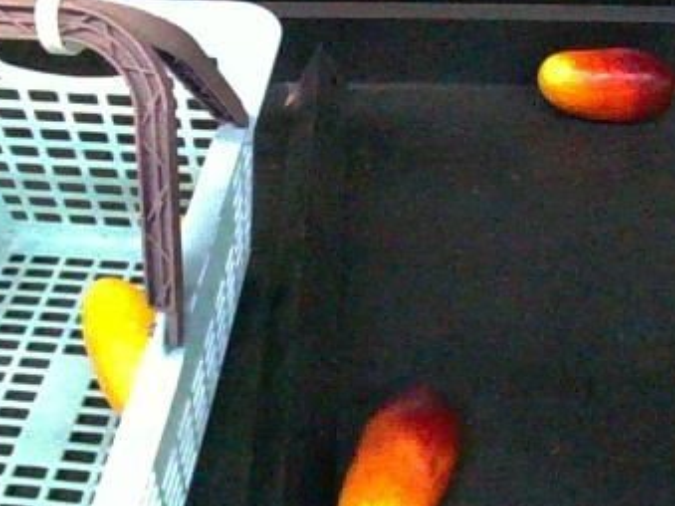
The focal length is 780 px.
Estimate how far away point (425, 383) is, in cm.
51.5
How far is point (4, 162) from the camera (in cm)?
59.6
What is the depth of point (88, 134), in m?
0.566
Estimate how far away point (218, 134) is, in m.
0.403
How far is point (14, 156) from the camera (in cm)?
59.6
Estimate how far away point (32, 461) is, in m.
0.518
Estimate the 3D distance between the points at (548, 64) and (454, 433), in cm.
39.0
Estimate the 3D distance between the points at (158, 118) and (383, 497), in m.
0.237
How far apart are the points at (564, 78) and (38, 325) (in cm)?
48.2
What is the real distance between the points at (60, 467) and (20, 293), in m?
0.158
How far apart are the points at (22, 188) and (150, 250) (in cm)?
36.7
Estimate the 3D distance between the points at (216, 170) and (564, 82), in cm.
40.8
